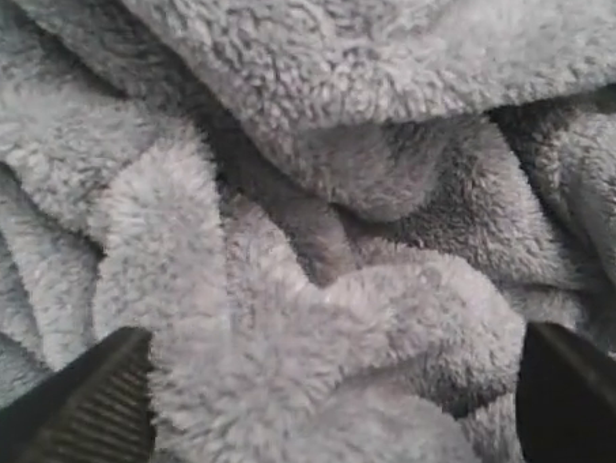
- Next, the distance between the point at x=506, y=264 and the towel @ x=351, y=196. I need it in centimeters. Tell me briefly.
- It's about 5.6 centimetres.
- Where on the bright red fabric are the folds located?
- The fabric is grey rather than bright red, and its folds extend across the whole view.
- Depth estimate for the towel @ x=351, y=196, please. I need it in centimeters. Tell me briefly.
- About 15.6 centimetres from the camera.
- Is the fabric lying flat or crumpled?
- Crumpled
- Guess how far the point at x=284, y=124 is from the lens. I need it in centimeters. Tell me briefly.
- About 12.3 centimetres from the camera.
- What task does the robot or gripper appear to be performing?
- Possibly handling a soft cloth
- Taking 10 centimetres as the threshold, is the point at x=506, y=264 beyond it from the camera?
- Yes.
